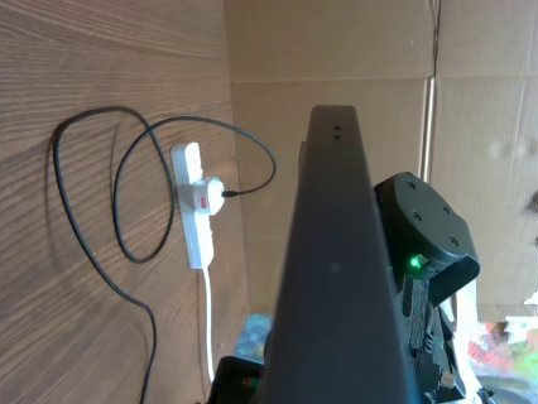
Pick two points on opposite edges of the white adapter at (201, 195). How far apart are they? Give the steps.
Real size ~ 20.2 cm
Opposite edges: (193, 143), (211, 260)
Size in the image = sqrt((211 - 193)**2 + (260 - 143)**2) = 118 px
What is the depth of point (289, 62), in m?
0.887
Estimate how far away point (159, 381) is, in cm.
57.0
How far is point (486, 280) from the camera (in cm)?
101.8
